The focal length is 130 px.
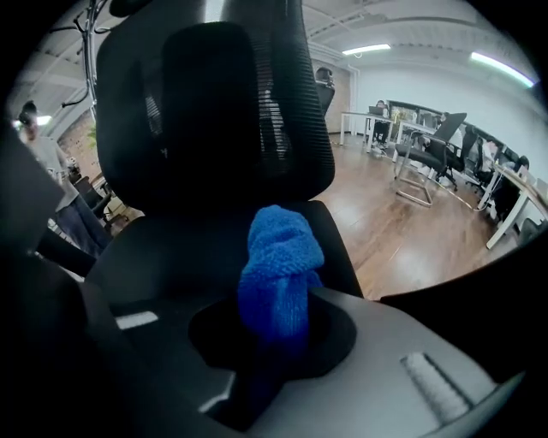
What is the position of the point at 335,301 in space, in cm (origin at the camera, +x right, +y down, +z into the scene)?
(3.5, 5.0, 6.6)

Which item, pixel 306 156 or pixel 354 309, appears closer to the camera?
pixel 354 309

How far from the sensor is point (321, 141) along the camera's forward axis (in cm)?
15.5

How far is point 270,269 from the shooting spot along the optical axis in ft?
0.249

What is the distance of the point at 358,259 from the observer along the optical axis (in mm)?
692

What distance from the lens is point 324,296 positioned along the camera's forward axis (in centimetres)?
7.4

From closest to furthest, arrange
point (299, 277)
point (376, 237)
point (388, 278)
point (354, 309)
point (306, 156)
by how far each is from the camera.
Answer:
point (354, 309), point (299, 277), point (306, 156), point (388, 278), point (376, 237)

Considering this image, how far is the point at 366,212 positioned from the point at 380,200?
30.3cm

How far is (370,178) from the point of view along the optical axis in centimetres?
140.1

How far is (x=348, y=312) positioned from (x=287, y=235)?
0.201 feet

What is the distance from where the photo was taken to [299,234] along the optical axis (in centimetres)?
9.3

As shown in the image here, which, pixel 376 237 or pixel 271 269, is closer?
pixel 271 269

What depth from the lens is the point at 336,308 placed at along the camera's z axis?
61 millimetres

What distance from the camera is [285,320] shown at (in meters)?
0.066

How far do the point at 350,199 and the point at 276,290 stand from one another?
1.281 metres

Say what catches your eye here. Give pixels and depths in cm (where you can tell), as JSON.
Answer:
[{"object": "tall mesh backrest", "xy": [215, 102]}, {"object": "cloth", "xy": [279, 266], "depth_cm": 7.6}, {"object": "seat", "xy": [163, 249]}]

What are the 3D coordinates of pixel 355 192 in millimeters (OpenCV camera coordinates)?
(820, -270, 1207)
